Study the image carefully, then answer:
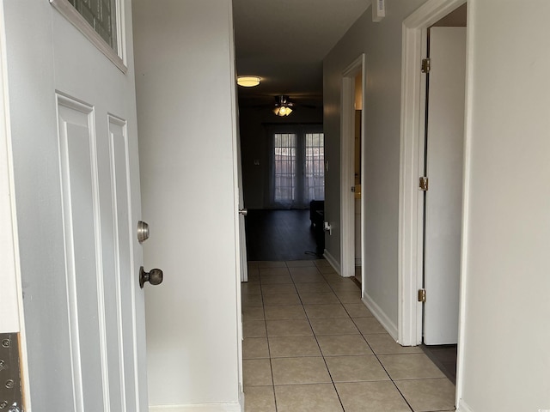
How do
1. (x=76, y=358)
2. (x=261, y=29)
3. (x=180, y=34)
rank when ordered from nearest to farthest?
(x=76, y=358)
(x=180, y=34)
(x=261, y=29)

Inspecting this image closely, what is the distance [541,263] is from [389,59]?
192cm

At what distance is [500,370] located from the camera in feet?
5.58

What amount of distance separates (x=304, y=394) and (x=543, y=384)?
1182mm

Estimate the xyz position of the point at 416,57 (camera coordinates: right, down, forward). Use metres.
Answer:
(0.87, -0.91, 2.64)

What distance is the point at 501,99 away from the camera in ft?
5.47

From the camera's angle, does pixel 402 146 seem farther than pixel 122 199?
Yes

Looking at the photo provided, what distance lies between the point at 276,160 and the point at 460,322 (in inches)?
356

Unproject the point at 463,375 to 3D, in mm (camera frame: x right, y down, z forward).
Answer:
(874, 786, 1998)

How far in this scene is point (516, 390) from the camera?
1600mm

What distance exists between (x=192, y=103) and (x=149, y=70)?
0.23m

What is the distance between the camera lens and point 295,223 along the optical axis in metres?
8.68

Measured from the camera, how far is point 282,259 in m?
5.46

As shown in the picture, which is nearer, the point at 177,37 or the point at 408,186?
the point at 177,37

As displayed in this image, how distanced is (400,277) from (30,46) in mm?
2640

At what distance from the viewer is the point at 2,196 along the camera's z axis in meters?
0.48

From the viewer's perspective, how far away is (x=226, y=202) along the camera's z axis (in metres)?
1.93

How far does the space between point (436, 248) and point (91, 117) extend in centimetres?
243

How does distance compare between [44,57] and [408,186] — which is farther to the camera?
[408,186]

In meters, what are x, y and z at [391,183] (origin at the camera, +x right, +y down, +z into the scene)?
(0.81, -0.16, 3.00)

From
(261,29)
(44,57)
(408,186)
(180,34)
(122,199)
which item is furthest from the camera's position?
(261,29)

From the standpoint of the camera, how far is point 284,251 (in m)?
5.96

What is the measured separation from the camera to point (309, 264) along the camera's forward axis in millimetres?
5125
